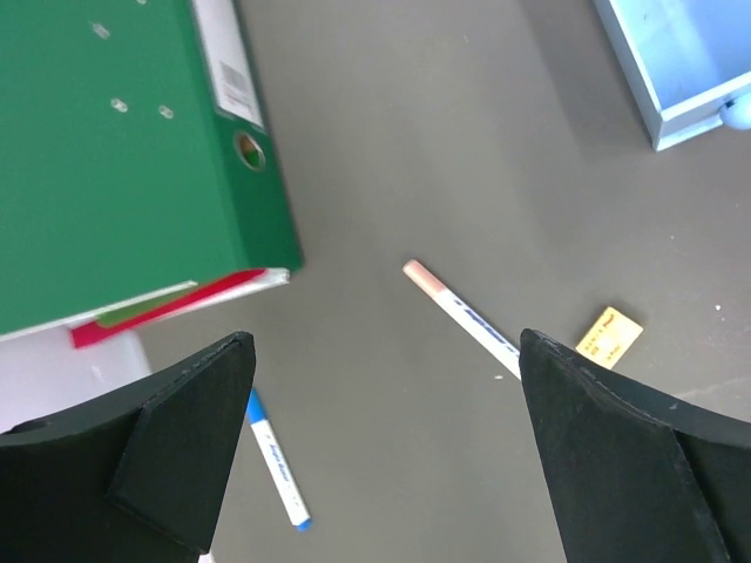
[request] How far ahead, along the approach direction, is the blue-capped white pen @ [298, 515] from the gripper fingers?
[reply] 0.010 meters
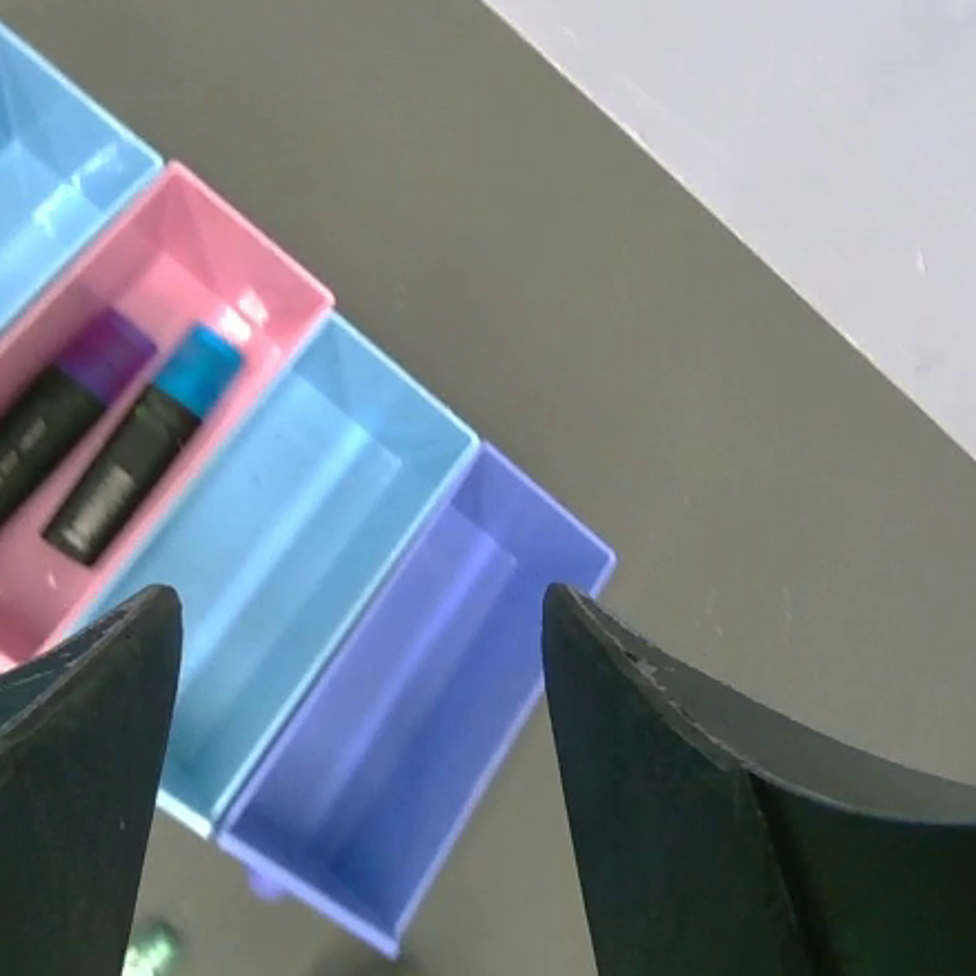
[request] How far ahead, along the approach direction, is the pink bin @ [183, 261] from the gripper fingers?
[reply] 0.224 meters
